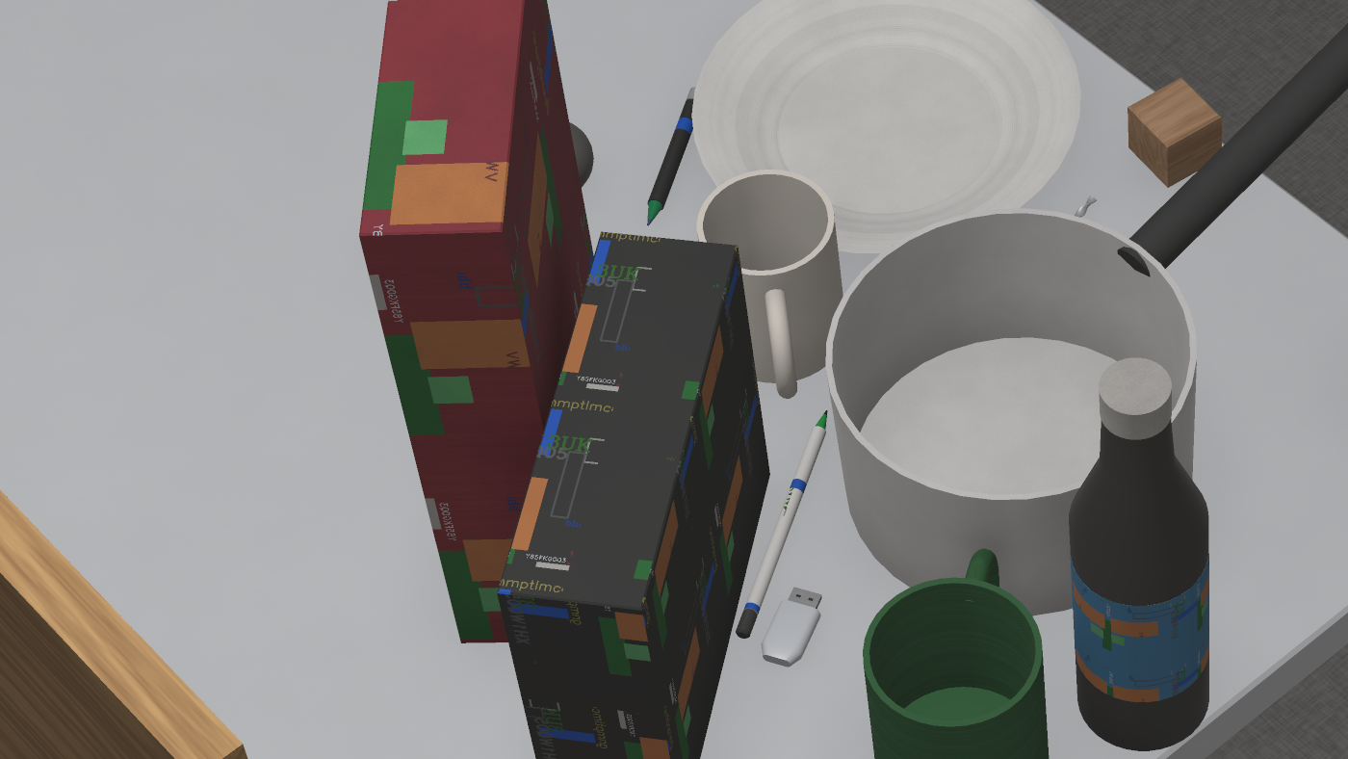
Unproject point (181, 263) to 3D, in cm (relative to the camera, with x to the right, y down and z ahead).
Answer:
(-25.0, -5.9, 214.6)

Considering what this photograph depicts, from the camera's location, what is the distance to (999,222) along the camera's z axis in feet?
6.536

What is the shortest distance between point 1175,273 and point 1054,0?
3.421 feet

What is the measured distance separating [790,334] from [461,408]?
0.246 meters

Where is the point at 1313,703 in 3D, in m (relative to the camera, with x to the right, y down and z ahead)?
(0.409, 0.207, 2.699)

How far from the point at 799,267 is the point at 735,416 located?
0.342 feet

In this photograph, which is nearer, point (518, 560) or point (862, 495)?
point (518, 560)

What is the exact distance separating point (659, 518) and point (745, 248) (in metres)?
0.301

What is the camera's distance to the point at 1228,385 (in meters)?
2.031

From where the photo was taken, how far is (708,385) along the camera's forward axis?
1858mm

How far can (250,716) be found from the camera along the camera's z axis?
1.971 m

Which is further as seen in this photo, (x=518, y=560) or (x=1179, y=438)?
(x=1179, y=438)

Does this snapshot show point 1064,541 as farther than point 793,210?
No

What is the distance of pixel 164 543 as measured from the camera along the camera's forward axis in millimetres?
2038

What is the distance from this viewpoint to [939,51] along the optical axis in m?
2.176

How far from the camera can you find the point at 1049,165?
2098 millimetres

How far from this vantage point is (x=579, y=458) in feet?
5.988
